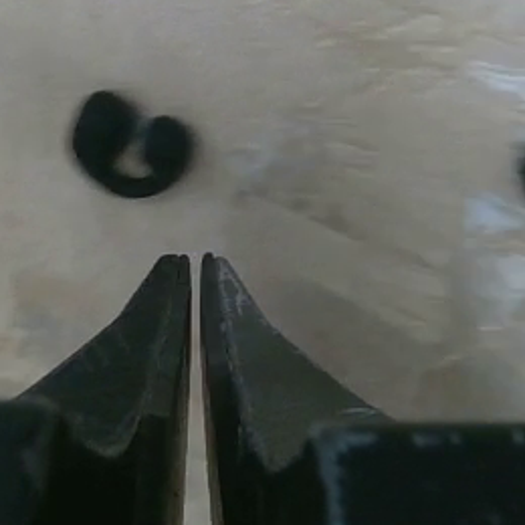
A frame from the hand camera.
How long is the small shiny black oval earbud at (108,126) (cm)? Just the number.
2.7
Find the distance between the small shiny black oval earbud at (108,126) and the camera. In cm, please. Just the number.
17.6
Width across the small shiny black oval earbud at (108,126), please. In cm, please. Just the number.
1.8
